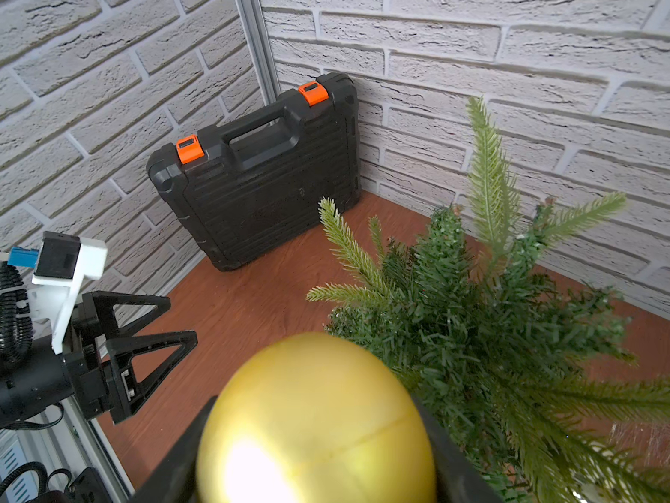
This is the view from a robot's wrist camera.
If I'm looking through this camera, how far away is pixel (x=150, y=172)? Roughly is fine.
44 centimeters

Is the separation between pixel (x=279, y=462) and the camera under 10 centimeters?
Yes

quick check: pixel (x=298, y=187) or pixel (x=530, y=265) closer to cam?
Pixel (x=530, y=265)

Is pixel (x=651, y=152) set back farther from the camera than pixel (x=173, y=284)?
No

